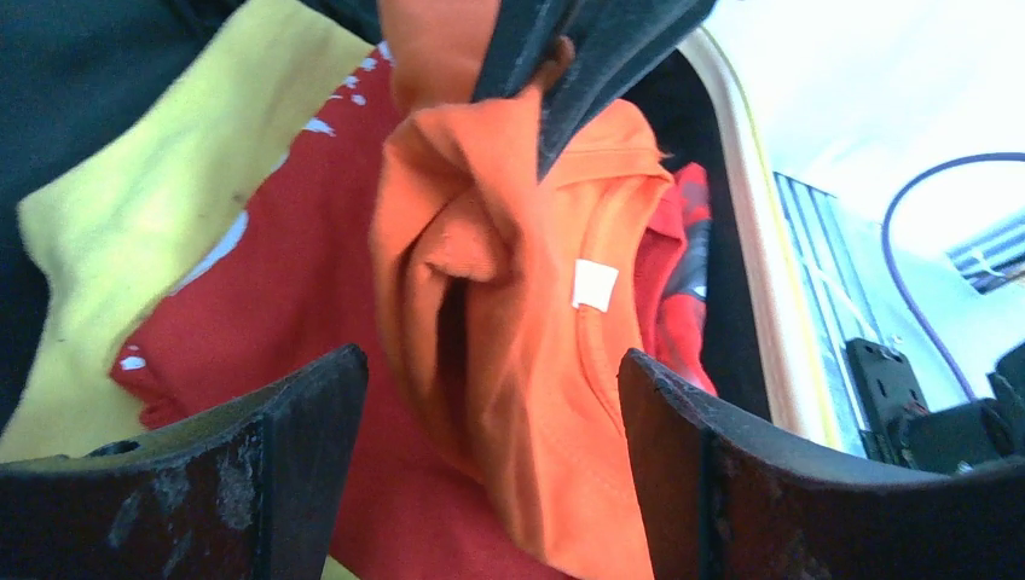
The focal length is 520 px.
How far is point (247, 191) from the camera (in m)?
0.22
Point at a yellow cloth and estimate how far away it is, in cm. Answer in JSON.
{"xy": [122, 224], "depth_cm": 19.2}
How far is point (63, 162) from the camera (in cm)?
21.3
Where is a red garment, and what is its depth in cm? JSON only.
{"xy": [671, 266], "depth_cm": 26.6}
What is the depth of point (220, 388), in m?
0.17
